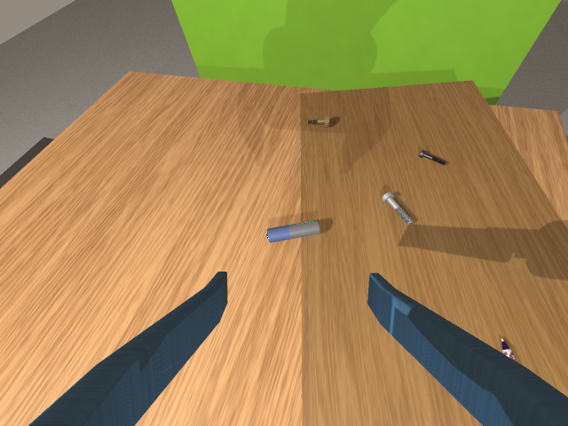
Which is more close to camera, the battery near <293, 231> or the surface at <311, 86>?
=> That would be the battery near <293, 231>.
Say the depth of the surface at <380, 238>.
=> It's about 32.9 centimetres away.
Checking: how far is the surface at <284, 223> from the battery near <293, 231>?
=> Around 3.2 centimetres.
